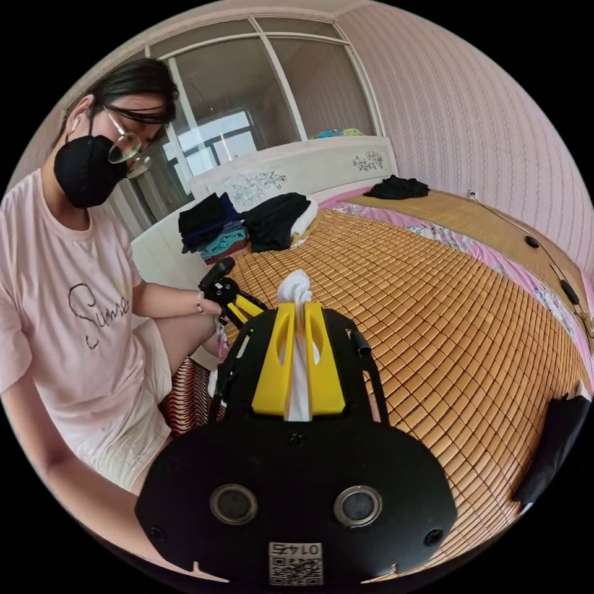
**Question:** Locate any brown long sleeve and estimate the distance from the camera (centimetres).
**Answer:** I can't see the brown long sleeve here.

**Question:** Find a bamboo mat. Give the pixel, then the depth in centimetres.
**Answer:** (434, 309), 34.4 cm

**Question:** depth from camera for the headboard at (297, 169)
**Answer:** Along the camera's viewing axis, the headboard at (297, 169) is 106.5 cm out.

